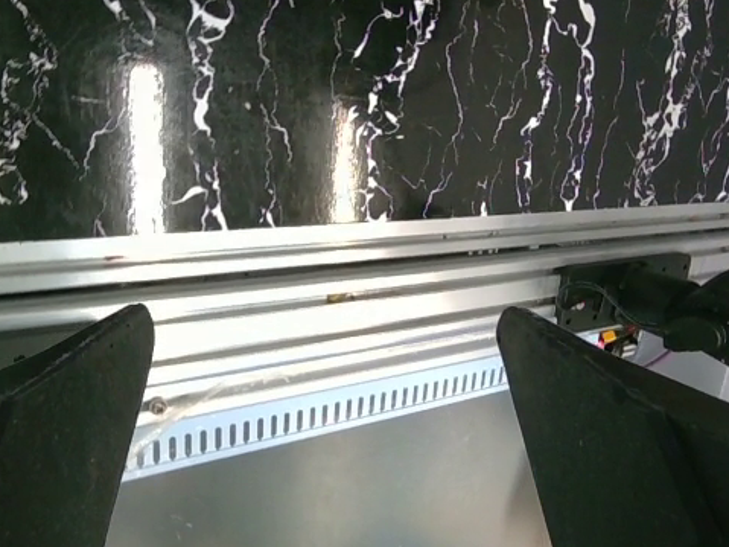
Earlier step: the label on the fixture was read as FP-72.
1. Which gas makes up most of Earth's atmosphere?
Nitrogen
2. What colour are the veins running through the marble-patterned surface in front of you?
White
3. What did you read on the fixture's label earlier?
The fixture's label read FP-72.
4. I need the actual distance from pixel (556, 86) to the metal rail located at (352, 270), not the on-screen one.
0.239 m
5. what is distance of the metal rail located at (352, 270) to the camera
0.456 m
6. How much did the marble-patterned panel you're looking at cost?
Can't tell from the photo
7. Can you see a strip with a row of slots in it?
Yes, you can
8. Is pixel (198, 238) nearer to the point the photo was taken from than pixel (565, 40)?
yes
